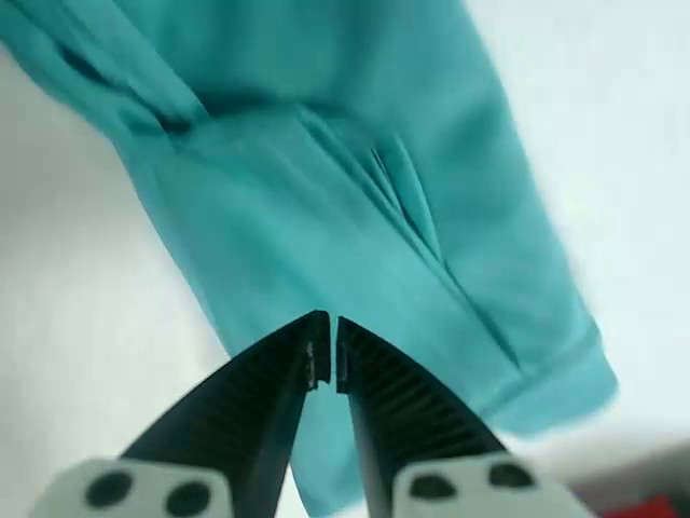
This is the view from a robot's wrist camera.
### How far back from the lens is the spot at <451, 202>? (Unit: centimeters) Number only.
16.9

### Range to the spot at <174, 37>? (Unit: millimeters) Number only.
143

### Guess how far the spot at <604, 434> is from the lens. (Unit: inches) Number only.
8.3

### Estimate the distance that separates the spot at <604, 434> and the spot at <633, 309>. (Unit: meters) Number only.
0.060

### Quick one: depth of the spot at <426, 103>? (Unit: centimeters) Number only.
15.5

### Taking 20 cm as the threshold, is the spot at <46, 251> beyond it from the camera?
No

